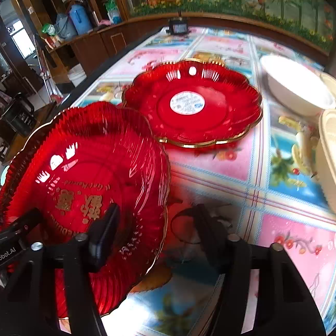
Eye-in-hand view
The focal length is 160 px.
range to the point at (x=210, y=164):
5.7 inches
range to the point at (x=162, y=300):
3.6 inches
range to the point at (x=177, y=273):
4.1 inches
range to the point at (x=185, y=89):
7.8 inches
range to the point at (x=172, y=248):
4.5 inches
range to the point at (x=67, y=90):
64.2 inches
